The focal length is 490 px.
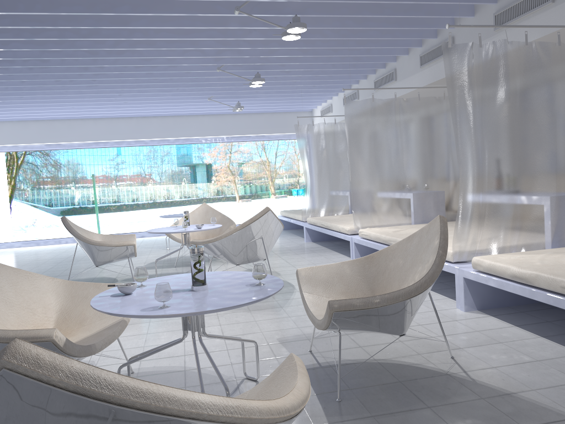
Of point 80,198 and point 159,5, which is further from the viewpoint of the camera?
point 80,198

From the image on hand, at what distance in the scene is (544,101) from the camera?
3.49 m

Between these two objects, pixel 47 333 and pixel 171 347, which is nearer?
pixel 47 333

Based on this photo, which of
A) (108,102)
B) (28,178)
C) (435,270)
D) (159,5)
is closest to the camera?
(435,270)

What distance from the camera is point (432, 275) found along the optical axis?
2.16 m

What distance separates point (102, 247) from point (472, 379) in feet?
12.4

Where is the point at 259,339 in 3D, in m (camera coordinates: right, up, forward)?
(-0.15, -0.80, 3.08)

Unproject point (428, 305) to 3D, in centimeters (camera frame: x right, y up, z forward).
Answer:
(108, -69, 363)

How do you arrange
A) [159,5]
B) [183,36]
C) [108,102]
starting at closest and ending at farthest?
[159,5], [183,36], [108,102]

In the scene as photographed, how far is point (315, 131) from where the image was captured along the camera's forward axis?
7.73 meters

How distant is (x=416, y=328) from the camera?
311 centimetres

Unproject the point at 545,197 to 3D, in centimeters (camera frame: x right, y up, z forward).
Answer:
(190, 11, 354)

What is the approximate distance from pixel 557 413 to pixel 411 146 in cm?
407

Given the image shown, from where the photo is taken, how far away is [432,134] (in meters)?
5.74

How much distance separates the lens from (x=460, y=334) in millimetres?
2934

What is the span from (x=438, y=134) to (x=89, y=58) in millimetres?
4162

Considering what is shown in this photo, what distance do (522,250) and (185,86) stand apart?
5338 millimetres

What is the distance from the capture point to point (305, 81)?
25.0ft

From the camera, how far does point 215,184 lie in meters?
12.0

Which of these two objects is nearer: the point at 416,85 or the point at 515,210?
the point at 515,210

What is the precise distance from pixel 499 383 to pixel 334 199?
571cm

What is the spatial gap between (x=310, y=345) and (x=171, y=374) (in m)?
0.78

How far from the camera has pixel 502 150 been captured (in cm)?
346
